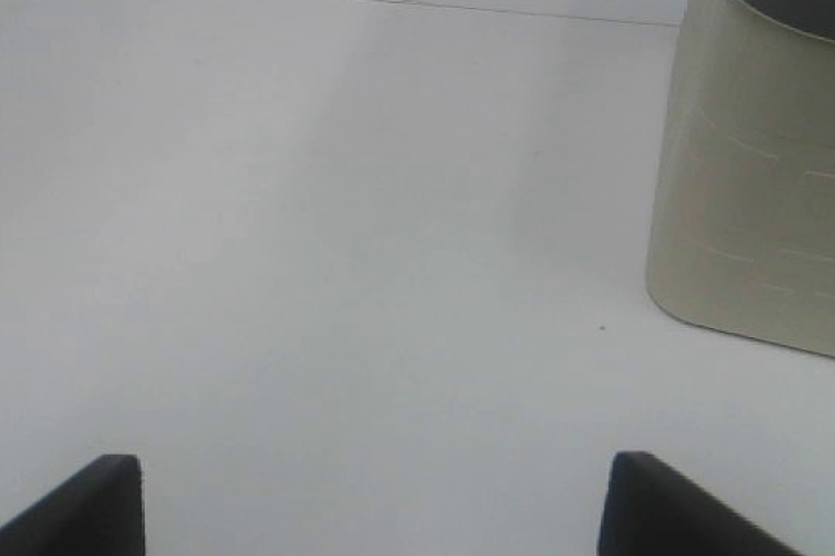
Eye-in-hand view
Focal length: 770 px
Where along the depth axis is the beige bin @ (764,168), counting from the camera, in mm? Return JSON. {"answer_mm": 369}
Teleop check: in the wrist view, should I jog up or down to line up with the beige bin @ (764,168), and how far, in mm? Return JSON. Count up as positive. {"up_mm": 3}
Would the gripper have to move left or right to meet the beige bin @ (764,168)? Return JSON. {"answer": "right"}
